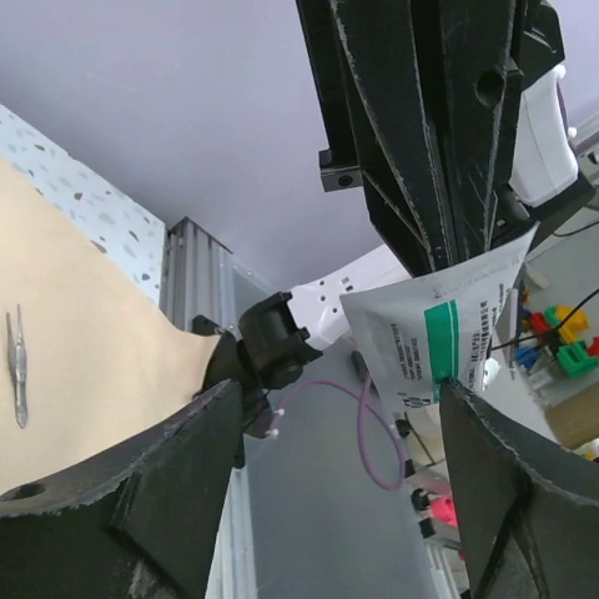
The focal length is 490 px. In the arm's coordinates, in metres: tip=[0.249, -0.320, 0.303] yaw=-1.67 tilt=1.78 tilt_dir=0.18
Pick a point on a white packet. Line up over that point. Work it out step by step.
White packet: pixel (422, 330)
Going straight down, the gripper lands: left of the picture
Gap right in the picture ~ -0.013 m (measured parallel to the ground, though from here the point appears right of the landing spot)
Gap up in the picture ~ -0.021 m
Picture right, in the arm's axes = (cos(yaw), sin(yaw)) = (cos(-1.67), sin(-1.67)) = (-0.099, -0.995)
Picture up, in the arm's axes = (-sin(yaw), cos(yaw)) = (0.995, -0.099)
Move = gap right * picture right + gap up * picture up = -0.013 * (-0.099, -0.995) + (-0.021) * (0.995, -0.099) = (-0.020, 0.015) m
Target = tip + move = (0.249, -0.320) + (-0.020, 0.015) = (0.229, -0.305) m
Distance to move = sqrt((-0.020)**2 + 0.015**2) = 0.025 m
Already lined up (within 0.02 m)? 0.025 >= 0.02, so no
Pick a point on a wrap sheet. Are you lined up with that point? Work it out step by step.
Wrap sheet: pixel (114, 368)
Going straight down, the gripper lands: left of the picture
Gap right in the picture ~ 0.006 m
Gap up in the picture ~ 0.263 m
Picture right, in the arm's axes = (cos(yaw), sin(yaw)) = (cos(-1.67), sin(-1.67)) = (-0.099, -0.995)
Picture up, in the arm's axes = (-sin(yaw), cos(yaw)) = (0.995, -0.099)
Move = gap right * picture right + gap up * picture up = 0.006 * (-0.099, -0.995) + 0.263 * (0.995, -0.099) = (0.261, -0.032) m
Target = tip + move = (0.249, -0.320) + (0.261, -0.032) = (0.510, -0.352) m
Distance to move = sqrt(0.261**2 + (-0.032)**2) = 0.263 m
Lined up (within 0.02 m)? 0.263 >= 0.02, so no
